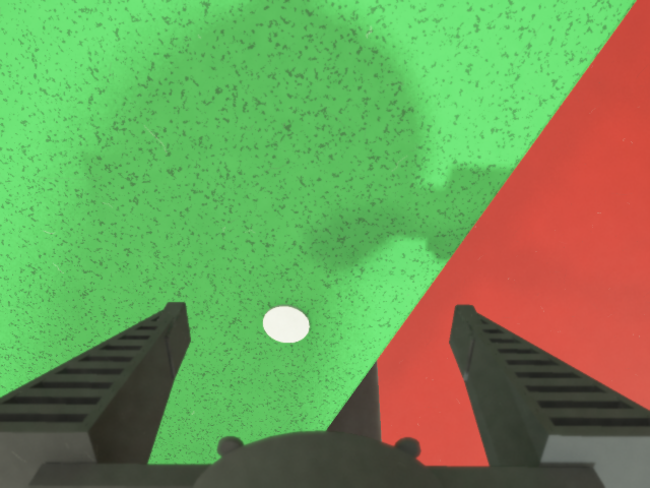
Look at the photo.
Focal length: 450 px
Distance from the spot at pixel [474, 166] to the coin at [285, 323], in millimeters? 124
I'd like to know how much farther the coin at [285, 323] is than the spot at pixel [84, 38] from where the camera is. Measure in millimeters. 63
Please compute the straight-line distance between the spot at pixel [84, 38] and the spot at pixel [610, 363]. Measure in millimeters. 1342
Find the depth of the spot at pixel [632, 78]. Measure in millimeters. 814
please estimate depth for the spot at pixel [610, 363]
Measure in millimeters. 1152
The spot at pixel [563, 338] — depth, in millimeters? 1120
